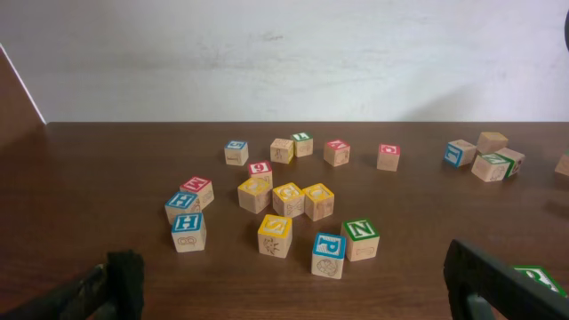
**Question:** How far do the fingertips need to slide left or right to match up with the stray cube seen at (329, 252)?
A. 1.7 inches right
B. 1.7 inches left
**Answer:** A

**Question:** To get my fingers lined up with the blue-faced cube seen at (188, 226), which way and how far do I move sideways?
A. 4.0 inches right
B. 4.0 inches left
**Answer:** B

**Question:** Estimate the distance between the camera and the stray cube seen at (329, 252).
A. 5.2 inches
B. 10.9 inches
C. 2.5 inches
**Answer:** B

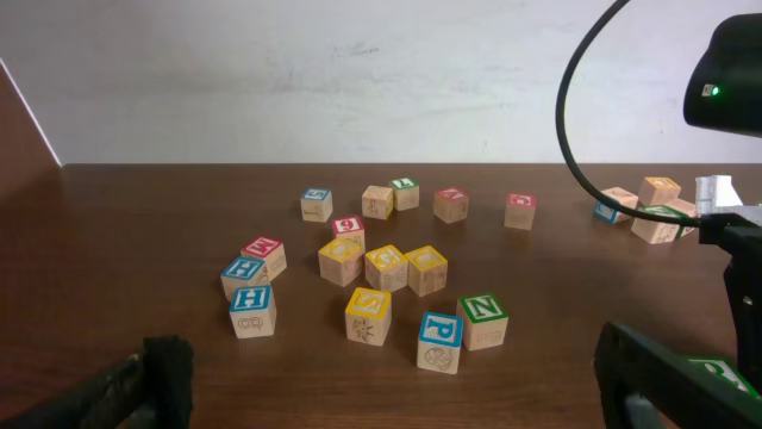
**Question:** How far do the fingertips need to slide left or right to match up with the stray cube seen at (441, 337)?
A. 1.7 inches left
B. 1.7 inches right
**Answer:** B

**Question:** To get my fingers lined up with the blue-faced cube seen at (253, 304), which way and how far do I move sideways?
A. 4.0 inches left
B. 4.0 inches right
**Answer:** A

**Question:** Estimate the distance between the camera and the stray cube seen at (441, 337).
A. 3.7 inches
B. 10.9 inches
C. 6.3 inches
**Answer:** B

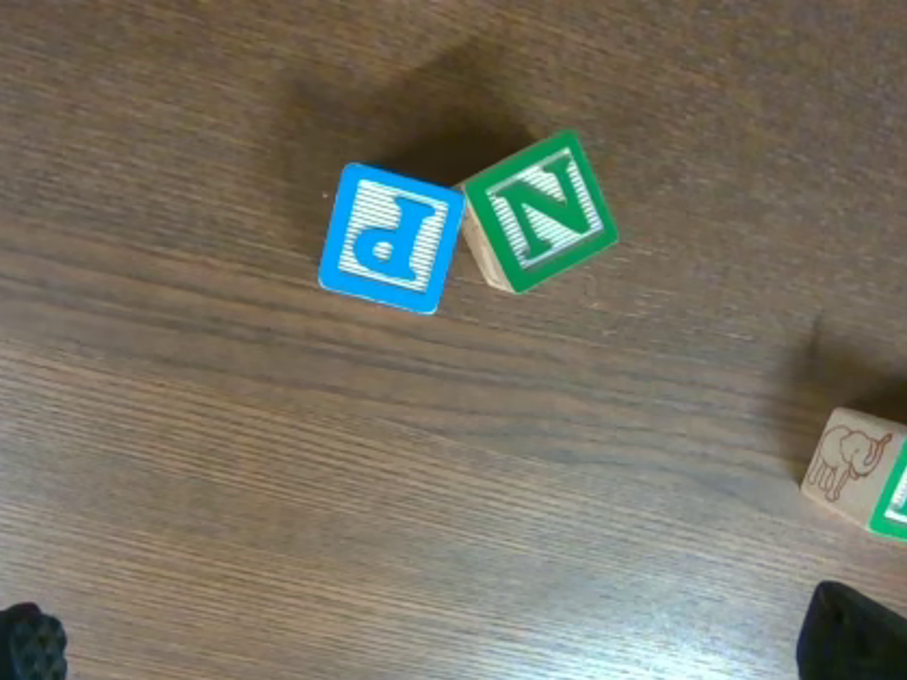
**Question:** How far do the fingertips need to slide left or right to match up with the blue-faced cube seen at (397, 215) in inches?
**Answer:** 0.1 inches left

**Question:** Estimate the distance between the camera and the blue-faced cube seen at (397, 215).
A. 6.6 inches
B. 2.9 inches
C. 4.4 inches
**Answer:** A

